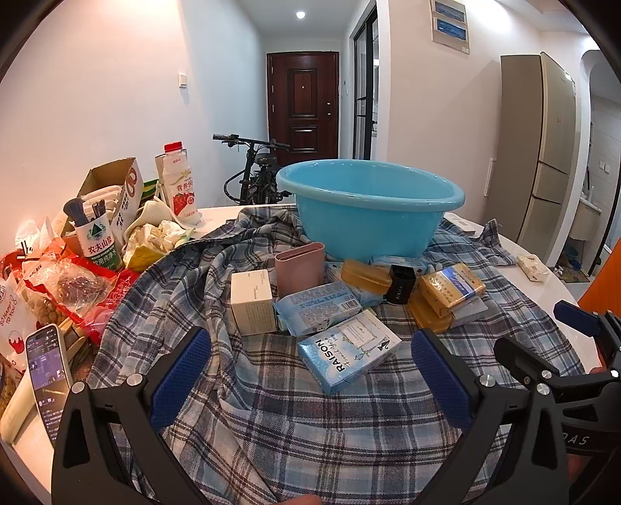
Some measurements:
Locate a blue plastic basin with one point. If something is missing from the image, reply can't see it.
x=369, y=218

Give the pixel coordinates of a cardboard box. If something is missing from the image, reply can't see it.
x=113, y=187

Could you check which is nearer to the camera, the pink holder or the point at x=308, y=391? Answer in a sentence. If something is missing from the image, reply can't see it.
I'd say the point at x=308, y=391.

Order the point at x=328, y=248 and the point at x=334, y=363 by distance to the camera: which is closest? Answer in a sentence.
The closer one is the point at x=334, y=363.

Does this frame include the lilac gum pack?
no

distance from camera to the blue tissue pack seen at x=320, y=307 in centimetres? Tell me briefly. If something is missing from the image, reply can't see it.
Depth: 22.6 cm.

